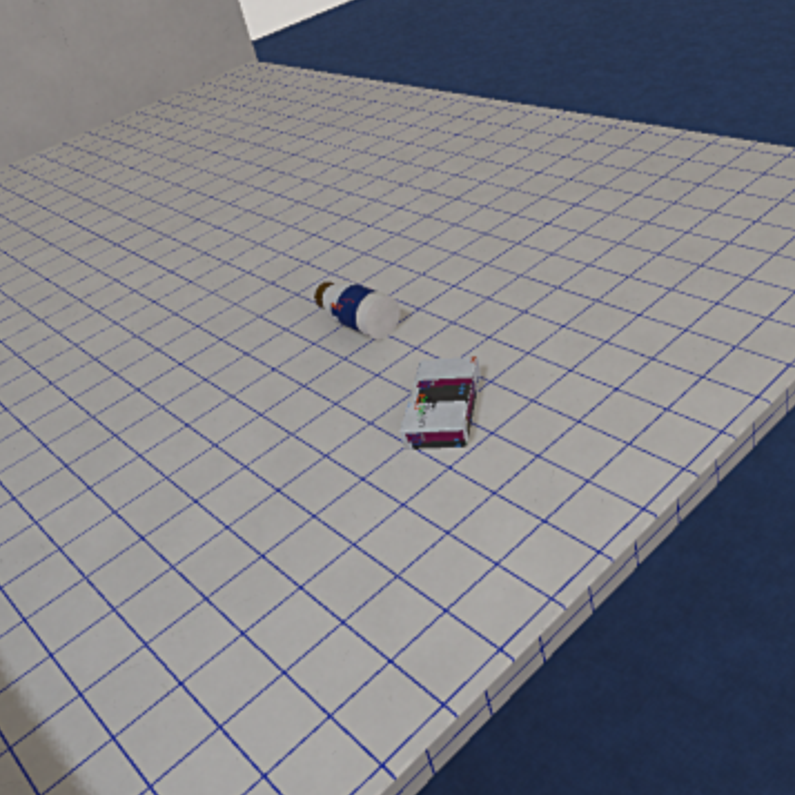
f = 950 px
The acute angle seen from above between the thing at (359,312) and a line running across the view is 47 deg.
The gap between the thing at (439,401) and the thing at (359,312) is 8.8 cm.
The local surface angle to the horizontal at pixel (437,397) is 0 deg.
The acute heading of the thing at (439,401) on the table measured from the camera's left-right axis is 79 deg.
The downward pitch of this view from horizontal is 36 deg.
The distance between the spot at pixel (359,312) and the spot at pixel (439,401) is 16.8 cm.
